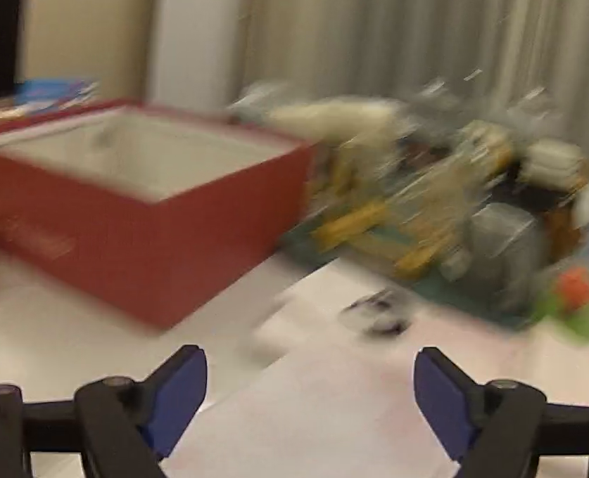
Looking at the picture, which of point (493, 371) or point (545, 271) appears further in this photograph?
point (545, 271)

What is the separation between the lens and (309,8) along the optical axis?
2.239 metres

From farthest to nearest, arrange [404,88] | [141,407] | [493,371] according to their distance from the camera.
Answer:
[404,88], [493,371], [141,407]

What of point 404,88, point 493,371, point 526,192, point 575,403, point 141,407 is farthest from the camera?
point 404,88

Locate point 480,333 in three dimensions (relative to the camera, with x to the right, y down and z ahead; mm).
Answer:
(153, 78, 408)

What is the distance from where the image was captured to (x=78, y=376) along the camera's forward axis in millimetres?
315

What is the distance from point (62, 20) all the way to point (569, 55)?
6.698ft

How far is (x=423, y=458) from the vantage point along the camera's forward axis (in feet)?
0.950

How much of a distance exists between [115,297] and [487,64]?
2025 millimetres

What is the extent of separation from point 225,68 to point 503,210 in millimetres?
1884

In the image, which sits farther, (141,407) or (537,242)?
(537,242)

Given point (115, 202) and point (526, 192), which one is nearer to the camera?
point (115, 202)

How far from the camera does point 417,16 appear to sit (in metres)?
2.129

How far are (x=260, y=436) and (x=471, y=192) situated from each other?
1.060 ft

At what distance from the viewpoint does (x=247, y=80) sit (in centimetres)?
241.1

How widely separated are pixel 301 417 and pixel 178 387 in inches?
8.50

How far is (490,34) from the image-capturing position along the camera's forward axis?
195.0cm

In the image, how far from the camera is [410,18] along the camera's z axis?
2.150 m

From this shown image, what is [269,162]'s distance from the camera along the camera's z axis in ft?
1.533

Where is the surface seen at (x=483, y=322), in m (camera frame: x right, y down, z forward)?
(0.162, 0.072, 0.425)

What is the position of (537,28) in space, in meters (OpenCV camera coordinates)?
(0.974, -0.856, 1.833)

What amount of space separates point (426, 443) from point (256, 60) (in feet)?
7.613

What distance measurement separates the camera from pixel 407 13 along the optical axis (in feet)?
7.044
